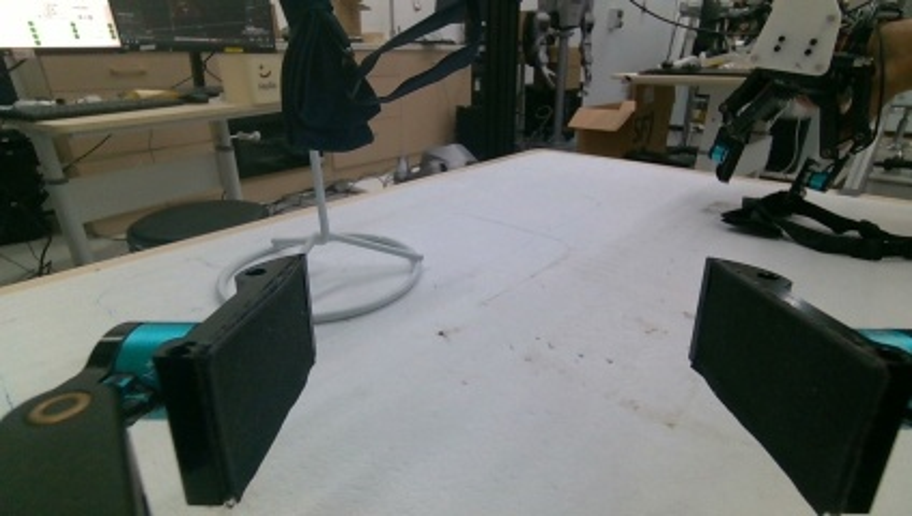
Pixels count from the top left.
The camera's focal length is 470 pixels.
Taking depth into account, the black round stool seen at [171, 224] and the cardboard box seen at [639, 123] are 213.6 centimeters apart.
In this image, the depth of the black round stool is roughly 109.4 centimeters.
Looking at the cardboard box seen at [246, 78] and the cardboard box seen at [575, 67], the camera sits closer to the cardboard box seen at [246, 78].
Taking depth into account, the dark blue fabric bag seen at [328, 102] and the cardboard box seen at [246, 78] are 149.3 centimeters apart.
